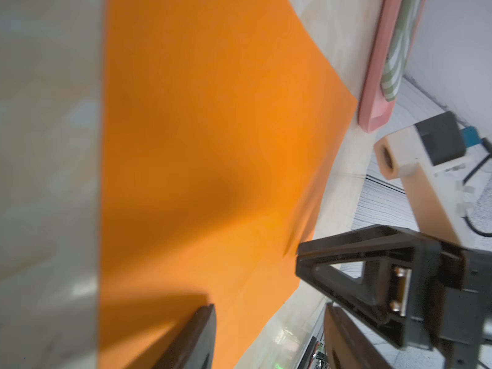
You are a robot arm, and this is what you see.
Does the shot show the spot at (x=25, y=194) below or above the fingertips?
above
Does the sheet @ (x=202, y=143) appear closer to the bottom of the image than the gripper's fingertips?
no
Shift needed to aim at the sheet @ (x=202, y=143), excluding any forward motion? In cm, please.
left by 2.0 centimetres and up by 7.1 centimetres
